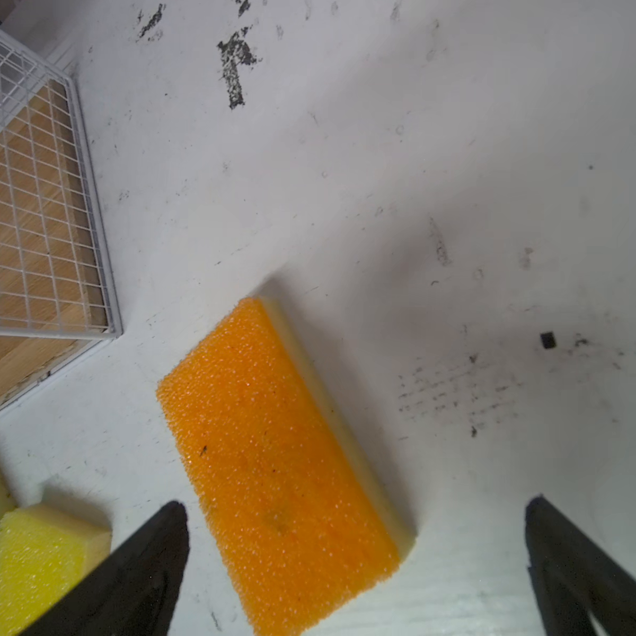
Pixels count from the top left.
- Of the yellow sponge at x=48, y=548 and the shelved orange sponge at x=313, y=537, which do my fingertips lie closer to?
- The shelved orange sponge
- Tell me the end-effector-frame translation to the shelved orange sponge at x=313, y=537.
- 15 mm left, 43 mm down and 23 mm forward
